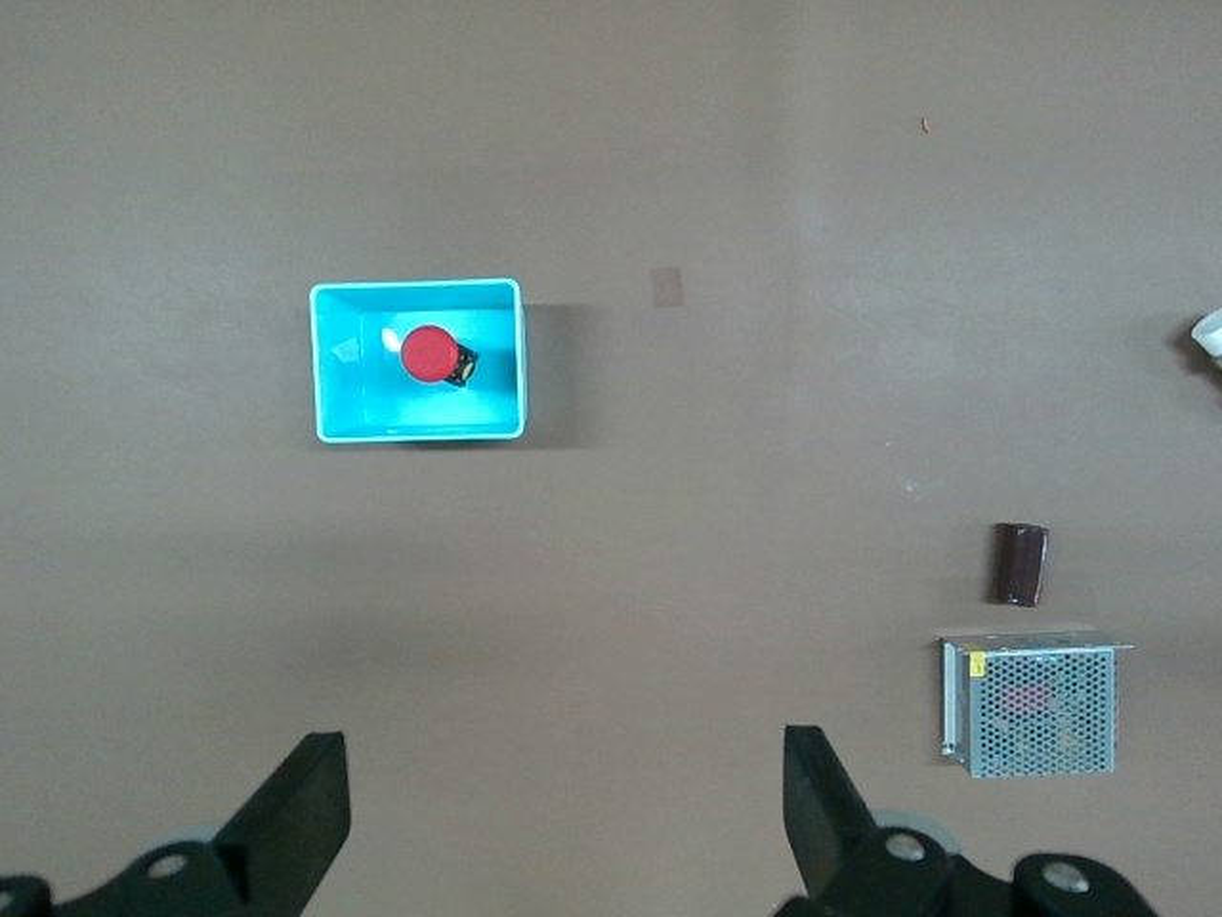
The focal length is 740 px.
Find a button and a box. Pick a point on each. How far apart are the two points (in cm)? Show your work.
Button: at (430, 350), depth ~ 49.7 cm
Box: at (344, 384), depth ~ 54.7 cm
Gap across the image ~ 7.8 cm
Depth gap = 54.7 - 49.7 = 5.0 cm
Distance = sqrt(gap across the image**2 + depth gap**2) = sqrt(7.8**2 + 5.0**2) = 9.3 cm
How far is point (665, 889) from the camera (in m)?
0.61
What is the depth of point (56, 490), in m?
0.59
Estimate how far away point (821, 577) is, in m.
0.59
